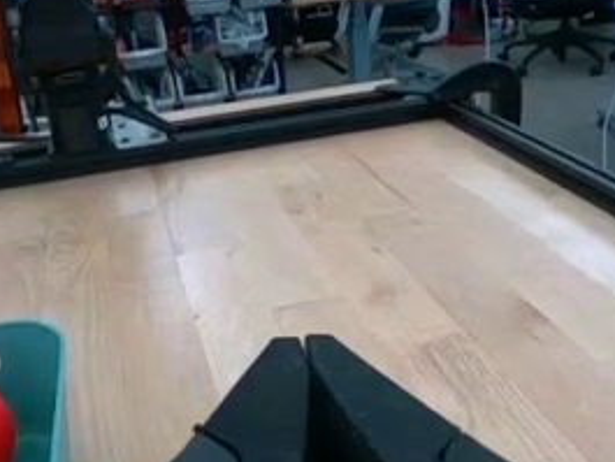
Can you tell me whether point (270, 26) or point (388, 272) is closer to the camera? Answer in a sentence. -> Of the two, point (270, 26) and point (388, 272), the one nearest the camera is point (388, 272).
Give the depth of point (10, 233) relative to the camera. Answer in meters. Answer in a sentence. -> Measured from the camera, point (10, 233) is 0.585 metres away.
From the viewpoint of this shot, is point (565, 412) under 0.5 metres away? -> yep
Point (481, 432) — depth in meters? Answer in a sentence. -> In this image, the depth of point (481, 432) is roughly 0.343 metres.
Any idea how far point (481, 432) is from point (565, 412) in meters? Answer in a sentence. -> Point (565, 412) lies at a distance from point (481, 432) of about 0.042 metres.
